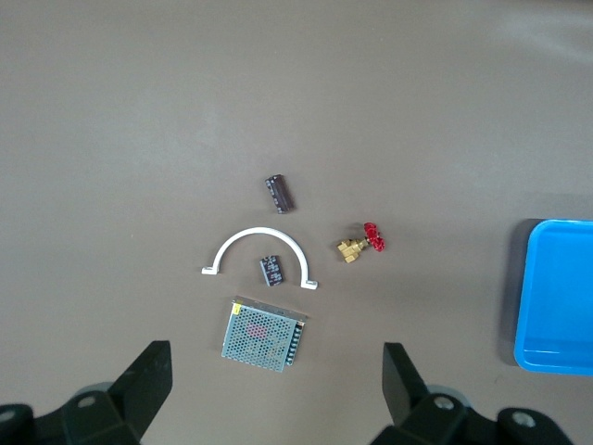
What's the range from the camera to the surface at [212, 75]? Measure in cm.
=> Roughly 60.2 cm
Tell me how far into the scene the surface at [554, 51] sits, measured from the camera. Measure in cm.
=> Roughly 58.1 cm
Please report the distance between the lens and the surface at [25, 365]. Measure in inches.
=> Roughly 26.4 in
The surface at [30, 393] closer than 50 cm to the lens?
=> Nope
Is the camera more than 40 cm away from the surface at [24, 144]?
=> Yep
